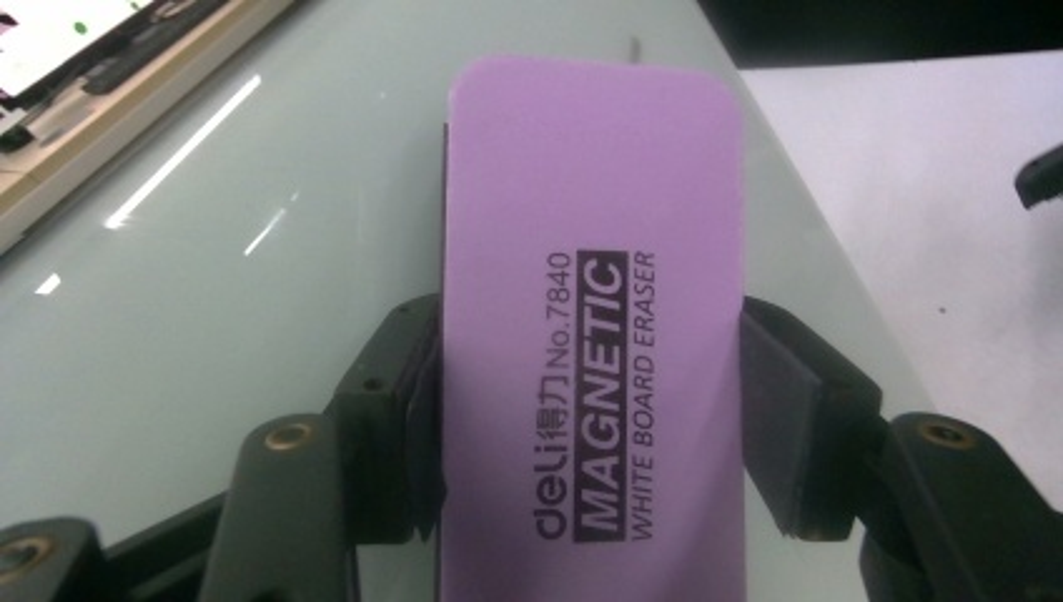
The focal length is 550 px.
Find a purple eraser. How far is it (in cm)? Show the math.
Pixel: (592, 272)
Edges: (445, 329), (735, 329)
Apparent size = 735 − 445 = 290 px
Real size ≈ 4.3 cm
Distance from the camera = focal length × real size / apparent size = 550 × 4.3 / 290 = 8.2 cm
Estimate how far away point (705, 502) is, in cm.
8.0
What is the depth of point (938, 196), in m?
0.346
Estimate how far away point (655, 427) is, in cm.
7.9
